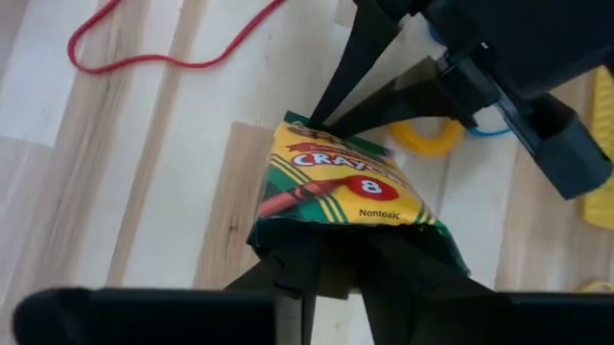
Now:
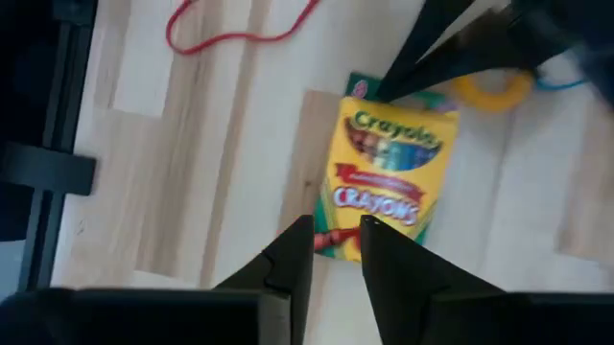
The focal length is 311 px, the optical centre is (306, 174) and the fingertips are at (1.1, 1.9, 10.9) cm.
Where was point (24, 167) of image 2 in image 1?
out of view
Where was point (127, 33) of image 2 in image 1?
[17, 38]
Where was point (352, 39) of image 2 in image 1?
[287, 74]
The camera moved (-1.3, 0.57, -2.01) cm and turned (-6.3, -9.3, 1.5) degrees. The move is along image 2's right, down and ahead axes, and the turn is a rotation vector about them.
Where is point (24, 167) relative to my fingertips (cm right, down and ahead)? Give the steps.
Match in image 1: out of view, so can't triangulate
Depth ≈ 19.6 cm
Right of the camera ≈ -18.0 cm
Down from the camera ≈ -0.5 cm
From the fingertips = (right, down, depth) − fingertips = (-18.0, -0.5, 19.6) − (1.1, 1.9, 10.9) = (-19.1, -2.4, 8.7) cm
If I closed now, would that point be between the fingertips? no
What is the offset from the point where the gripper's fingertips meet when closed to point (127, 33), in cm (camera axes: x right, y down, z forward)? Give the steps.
Match in image 1: (17, 38)
Lens distortion: small
Corrected for the turn = (17, 38) rotated by (6.3, 9.3, -1.5) degrees = (85, 22)
Disparity in x = 85 − 127 = -42 px
Pixels from centre = 85 − 306 = -221 px
Depth = (focal length × move right − pixels from centre × move ahead) / disparity = (311 × (-1.3) − (-221) × (-2.01)) / (-42) = (-404.3 − 444.21) / (-42) = -848.51 / (-42) = 20.2 cm
Right of the camera ≈ -11.8 cm
Down from the camera ≈ -9.3 cm
From the fingertips = (right, down, depth) − fingertips = (-11.8, -9.3, 20.2) − (1.1, 1.9, 10.9) = (-12.9, -11.2, 9.3) cm
If I closed now, would that point be between the fingertips? no
